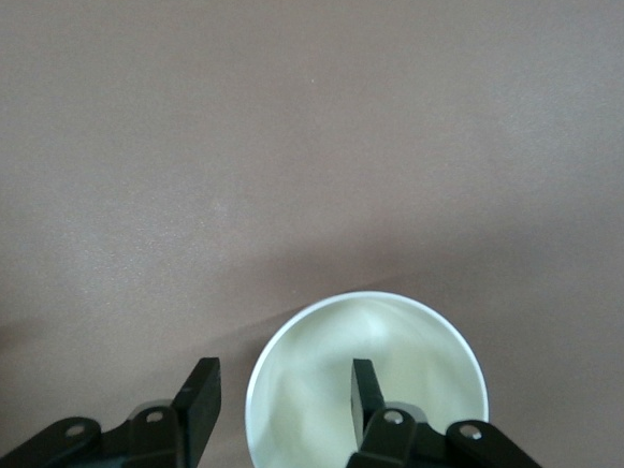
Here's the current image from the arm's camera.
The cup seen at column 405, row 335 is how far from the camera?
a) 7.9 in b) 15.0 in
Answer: a
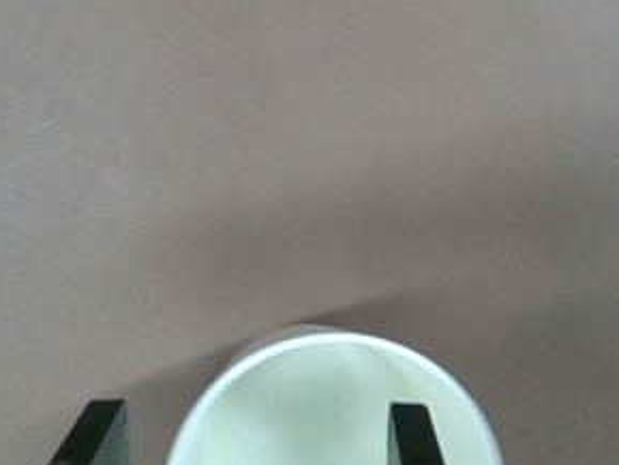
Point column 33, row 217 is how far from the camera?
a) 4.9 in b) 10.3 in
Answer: b
